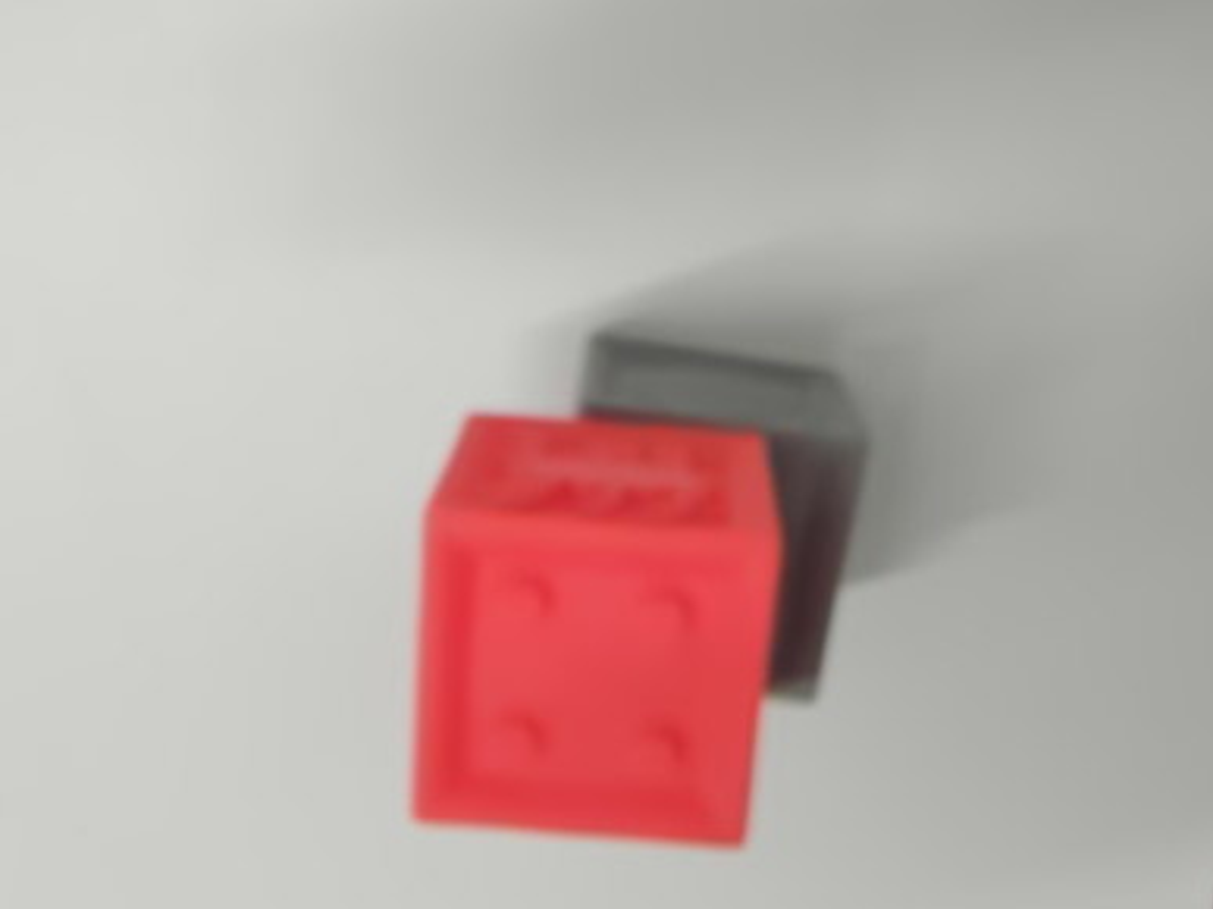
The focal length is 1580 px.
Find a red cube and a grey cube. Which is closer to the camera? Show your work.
Red cube: pixel (600, 590), depth ≈ 23.9 cm
Grey cube: pixel (634, 380), depth ≈ 30.9 cm
Depths: 23.9 < 30.9
Closer: red cube
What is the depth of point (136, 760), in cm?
36.5
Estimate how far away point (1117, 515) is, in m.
0.34
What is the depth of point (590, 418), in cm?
28.4
